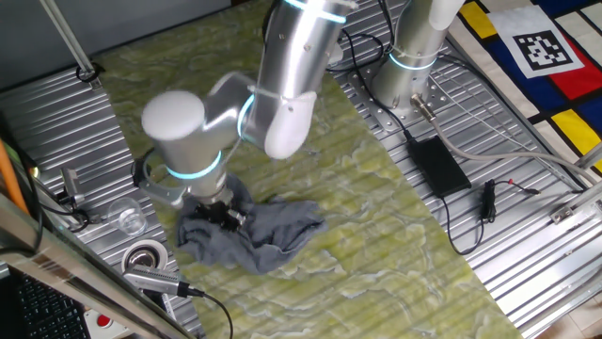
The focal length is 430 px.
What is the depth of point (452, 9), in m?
0.923
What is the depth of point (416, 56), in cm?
104.2
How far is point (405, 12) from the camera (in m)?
0.990
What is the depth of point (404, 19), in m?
0.993
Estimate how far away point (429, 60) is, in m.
1.065
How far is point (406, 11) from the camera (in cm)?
98.6
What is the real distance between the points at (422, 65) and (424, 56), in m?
0.033
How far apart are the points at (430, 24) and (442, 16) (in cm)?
3.3
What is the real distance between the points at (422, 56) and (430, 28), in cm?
8.8
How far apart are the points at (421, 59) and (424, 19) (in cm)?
12.5
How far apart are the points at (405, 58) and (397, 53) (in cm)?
2.6
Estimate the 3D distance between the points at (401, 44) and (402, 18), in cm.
6.1
